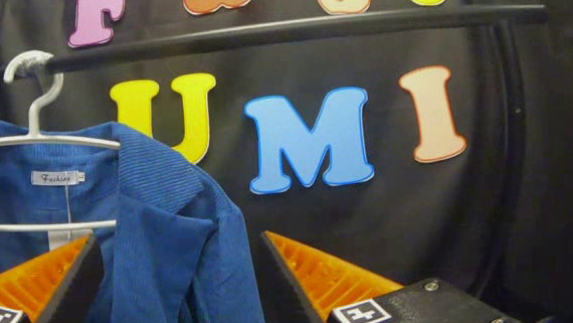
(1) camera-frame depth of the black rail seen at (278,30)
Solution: Approximately 21.3 cm
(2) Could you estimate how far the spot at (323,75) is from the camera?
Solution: Approximately 90.7 cm
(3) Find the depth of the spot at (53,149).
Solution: Approximately 25.9 cm
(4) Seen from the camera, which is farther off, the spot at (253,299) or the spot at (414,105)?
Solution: The spot at (414,105)
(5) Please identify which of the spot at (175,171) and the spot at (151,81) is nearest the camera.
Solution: The spot at (175,171)
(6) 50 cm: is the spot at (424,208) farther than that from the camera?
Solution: Yep
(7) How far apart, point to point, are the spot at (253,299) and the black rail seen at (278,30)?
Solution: Approximately 33.3 cm
